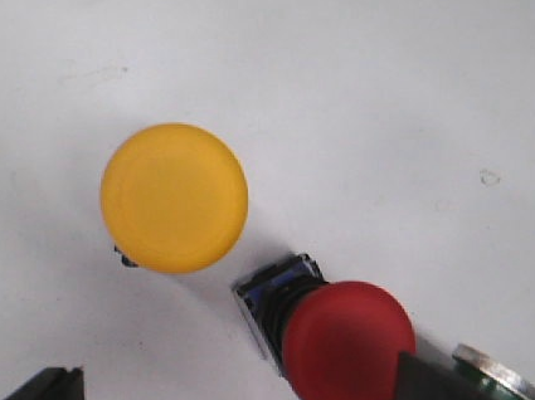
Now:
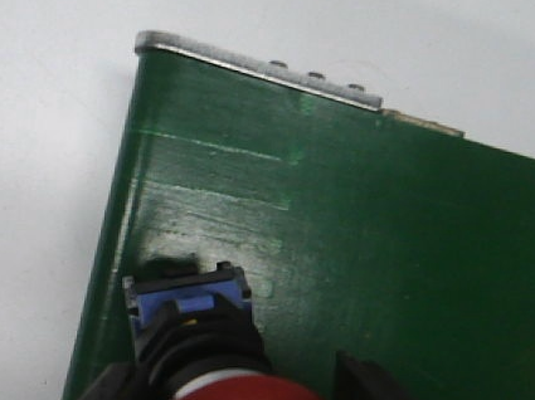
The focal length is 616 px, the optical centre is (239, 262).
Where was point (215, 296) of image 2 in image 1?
out of view
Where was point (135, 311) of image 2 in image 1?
out of view
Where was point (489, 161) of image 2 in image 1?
out of view
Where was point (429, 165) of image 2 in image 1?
out of view
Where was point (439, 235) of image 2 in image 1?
out of view
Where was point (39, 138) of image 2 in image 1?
hidden
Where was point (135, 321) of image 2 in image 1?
out of view
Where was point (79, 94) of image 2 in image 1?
hidden
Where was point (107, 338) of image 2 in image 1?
out of view
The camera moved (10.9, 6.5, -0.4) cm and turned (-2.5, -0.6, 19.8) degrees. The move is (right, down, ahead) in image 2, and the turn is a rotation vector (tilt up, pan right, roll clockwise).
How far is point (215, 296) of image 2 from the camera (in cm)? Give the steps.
Match in image 1: out of view, so can't triangulate
Depth by eye ≈ 15.1 cm
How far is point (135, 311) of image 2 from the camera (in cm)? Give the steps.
Match in image 1: out of view, so can't triangulate
Depth by eye ≈ 15.8 cm
